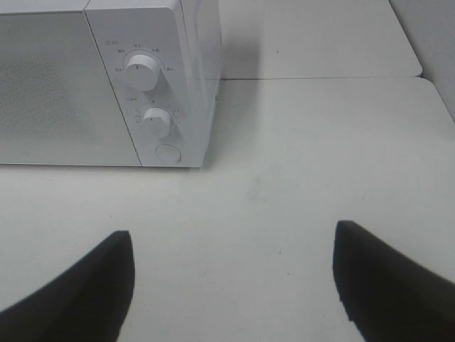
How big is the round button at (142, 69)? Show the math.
Real size ≈ 3.9 cm
Endpoints: (134, 87), (149, 56)
Apparent size = sqrt((149 - 134)^2 + (87 - 56)^2) = 34 px
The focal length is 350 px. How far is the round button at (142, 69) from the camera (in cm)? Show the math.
Distance = focal length * real size / apparent size = 350 * 3.9 / 34 = 40.1 cm
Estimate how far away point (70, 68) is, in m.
0.414
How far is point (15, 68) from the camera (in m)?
0.418
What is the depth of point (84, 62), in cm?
40.6
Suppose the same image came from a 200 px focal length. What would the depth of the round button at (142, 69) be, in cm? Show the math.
Distance = focal length * real size / apparent size = 200 * 3.9 / 34 = 22.9 cm
